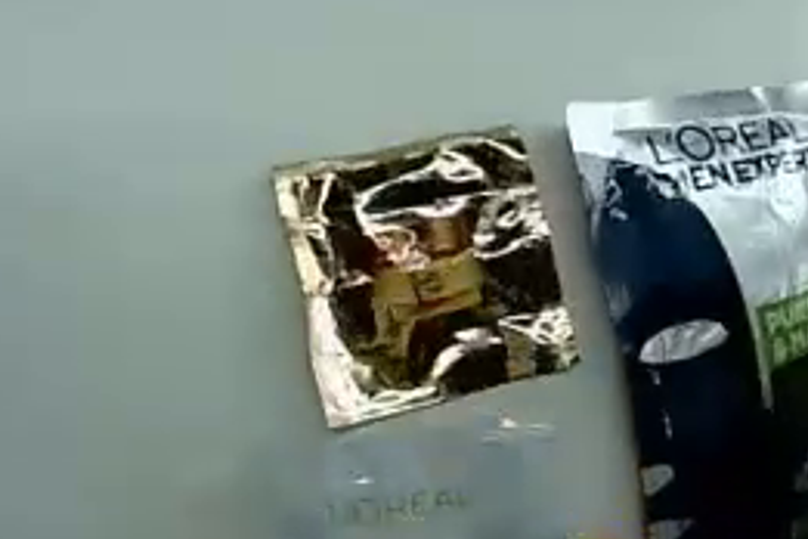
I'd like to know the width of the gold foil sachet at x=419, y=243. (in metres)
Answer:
0.061m.
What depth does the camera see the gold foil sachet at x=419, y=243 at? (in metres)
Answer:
0.156m.
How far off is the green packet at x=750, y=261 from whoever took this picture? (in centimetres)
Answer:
16.0cm.
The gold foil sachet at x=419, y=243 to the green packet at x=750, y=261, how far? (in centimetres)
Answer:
9.3cm.
